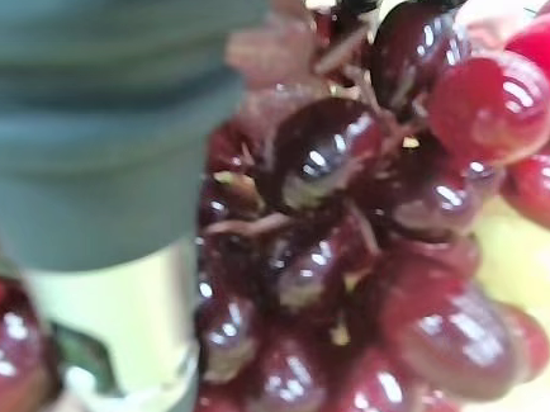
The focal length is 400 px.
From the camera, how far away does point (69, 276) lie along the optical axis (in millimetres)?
60

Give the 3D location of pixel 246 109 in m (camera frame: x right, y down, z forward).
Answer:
(-0.006, -0.022, 0.091)

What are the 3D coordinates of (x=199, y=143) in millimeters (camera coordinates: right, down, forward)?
(-10, -9, 57)

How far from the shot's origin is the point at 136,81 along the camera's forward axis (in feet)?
0.157

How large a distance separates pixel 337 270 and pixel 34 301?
0.186 ft

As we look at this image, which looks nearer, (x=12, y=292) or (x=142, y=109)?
(x=142, y=109)

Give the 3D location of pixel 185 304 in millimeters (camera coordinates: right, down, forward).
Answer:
(-15, 17, 70)

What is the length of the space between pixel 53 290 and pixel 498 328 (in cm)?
7.4

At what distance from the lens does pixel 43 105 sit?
0.046 m

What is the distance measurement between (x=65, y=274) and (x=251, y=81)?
54mm

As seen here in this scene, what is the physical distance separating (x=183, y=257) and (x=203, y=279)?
0.96 inches

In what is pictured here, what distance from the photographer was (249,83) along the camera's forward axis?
8.9 centimetres

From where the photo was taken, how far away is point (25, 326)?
0.078 m

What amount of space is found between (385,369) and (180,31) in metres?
0.070

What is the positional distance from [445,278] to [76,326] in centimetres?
6.4

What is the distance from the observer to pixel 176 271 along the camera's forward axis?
6.5 cm

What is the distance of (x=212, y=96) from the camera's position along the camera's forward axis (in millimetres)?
54

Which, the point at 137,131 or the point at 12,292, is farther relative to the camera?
the point at 12,292

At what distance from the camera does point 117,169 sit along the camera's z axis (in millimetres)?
51

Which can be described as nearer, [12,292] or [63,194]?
[63,194]

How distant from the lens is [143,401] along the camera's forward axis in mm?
72
